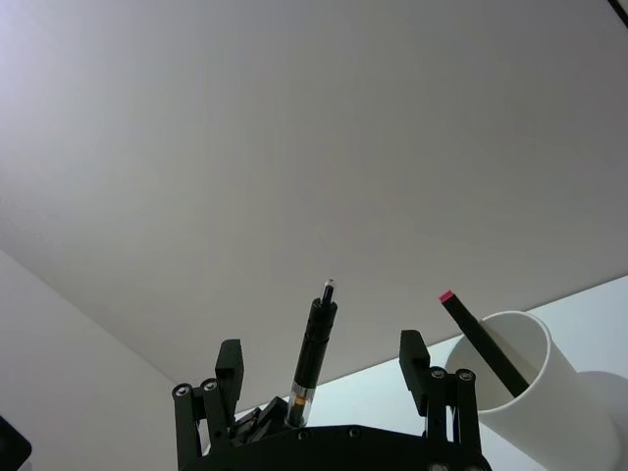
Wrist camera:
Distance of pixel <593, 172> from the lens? about 0.339 m
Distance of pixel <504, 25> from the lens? about 0.301 m
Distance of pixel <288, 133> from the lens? about 0.425 m
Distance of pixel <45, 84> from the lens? about 0.497 m
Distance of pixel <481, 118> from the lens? about 0.346 m
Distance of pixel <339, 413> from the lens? about 0.585 m
